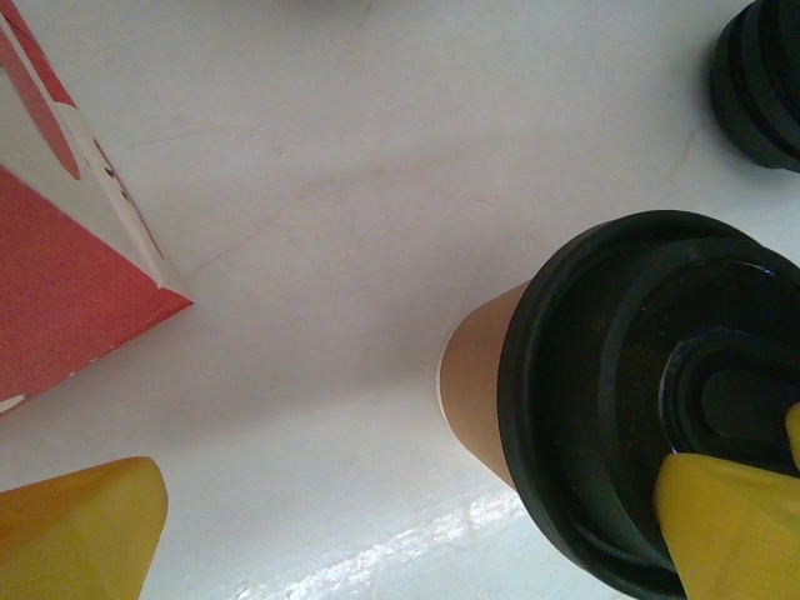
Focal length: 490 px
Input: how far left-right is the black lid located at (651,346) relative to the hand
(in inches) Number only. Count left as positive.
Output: -1.9
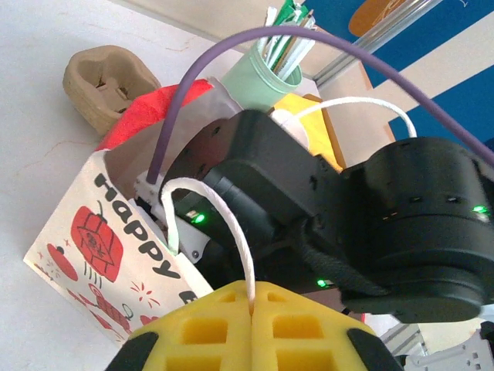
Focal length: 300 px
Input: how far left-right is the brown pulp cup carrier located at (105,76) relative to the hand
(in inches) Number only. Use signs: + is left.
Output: +7.8
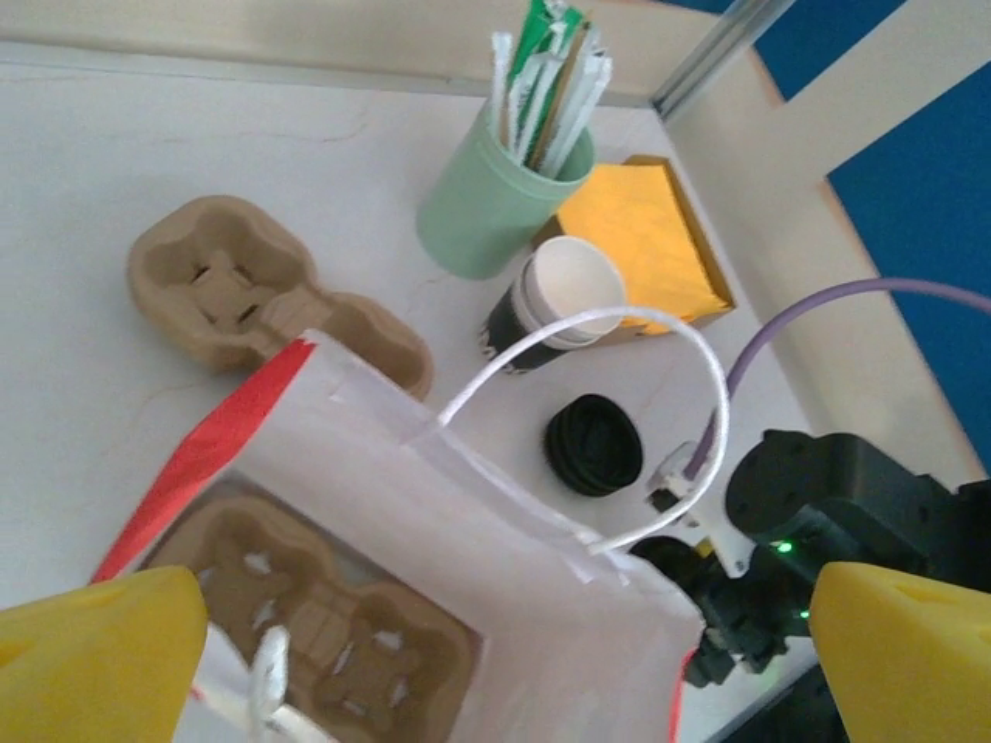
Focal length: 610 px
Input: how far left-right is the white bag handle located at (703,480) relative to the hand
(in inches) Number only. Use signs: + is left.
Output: -4.8
